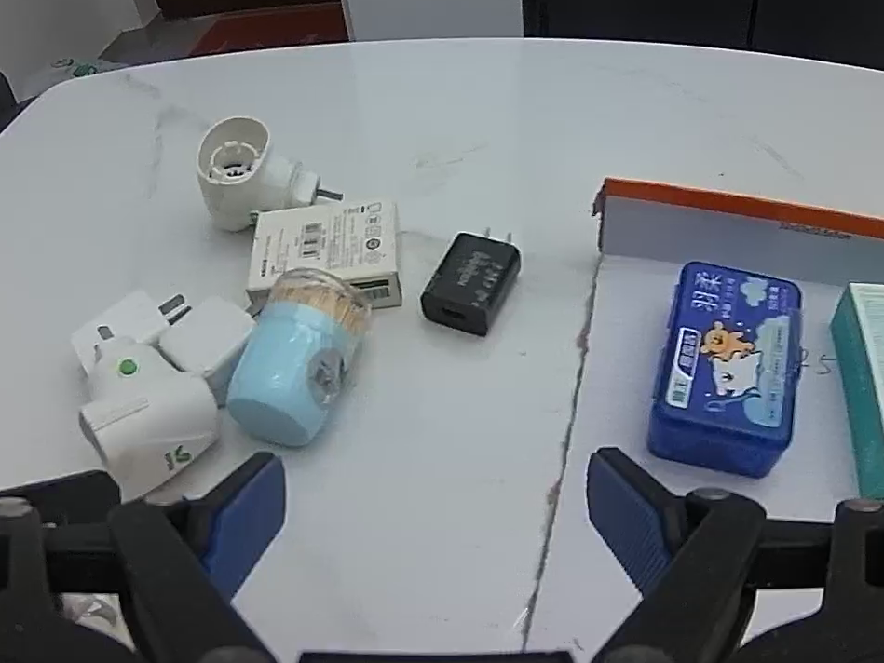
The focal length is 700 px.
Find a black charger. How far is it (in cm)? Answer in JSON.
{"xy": [475, 276], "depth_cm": 33.2}
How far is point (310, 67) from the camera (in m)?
0.53
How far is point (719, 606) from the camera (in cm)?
6.6
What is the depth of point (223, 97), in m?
0.52
